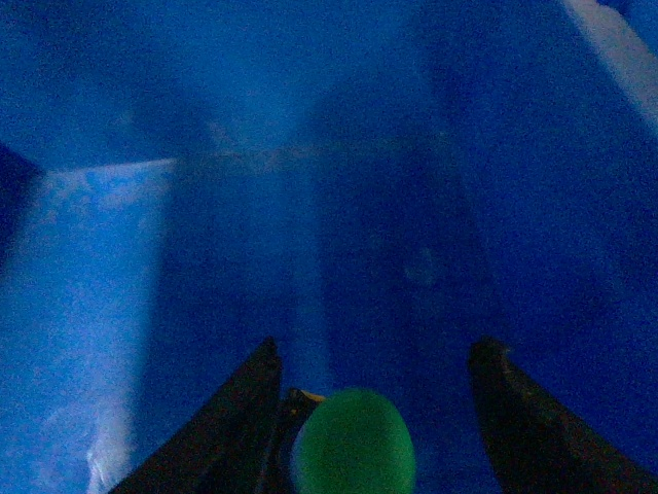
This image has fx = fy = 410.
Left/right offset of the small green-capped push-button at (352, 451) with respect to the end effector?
5 mm to the left
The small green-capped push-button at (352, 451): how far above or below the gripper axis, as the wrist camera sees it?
16 mm down
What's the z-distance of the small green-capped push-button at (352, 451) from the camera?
95 mm
